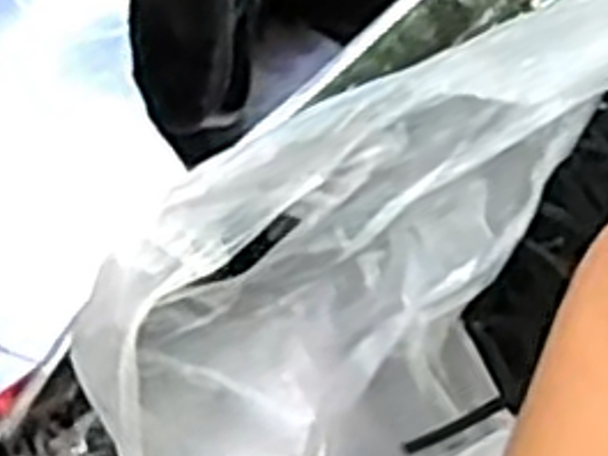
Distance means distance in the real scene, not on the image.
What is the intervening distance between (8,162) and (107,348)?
33.5 centimetres

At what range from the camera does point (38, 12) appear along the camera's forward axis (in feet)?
3.006

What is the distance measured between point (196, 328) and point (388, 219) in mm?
97

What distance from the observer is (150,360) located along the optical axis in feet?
1.797

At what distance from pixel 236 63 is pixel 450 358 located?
264mm

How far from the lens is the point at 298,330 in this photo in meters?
0.584

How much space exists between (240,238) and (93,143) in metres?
0.321

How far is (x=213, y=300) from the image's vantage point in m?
0.578

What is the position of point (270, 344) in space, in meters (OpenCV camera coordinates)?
(-0.014, 0.050, 0.577)

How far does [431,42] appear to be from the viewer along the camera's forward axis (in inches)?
35.49

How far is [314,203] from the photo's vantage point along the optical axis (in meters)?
0.598

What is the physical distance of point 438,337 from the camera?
59.7 centimetres

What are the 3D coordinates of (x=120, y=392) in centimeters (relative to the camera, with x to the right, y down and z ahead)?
(-7.1, 6.4, 52.1)

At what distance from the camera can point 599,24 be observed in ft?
2.039

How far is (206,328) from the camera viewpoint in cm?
57.7

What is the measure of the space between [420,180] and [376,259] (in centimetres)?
4.0

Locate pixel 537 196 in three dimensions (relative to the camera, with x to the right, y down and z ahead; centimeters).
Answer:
(10.6, -1.4, 60.9)
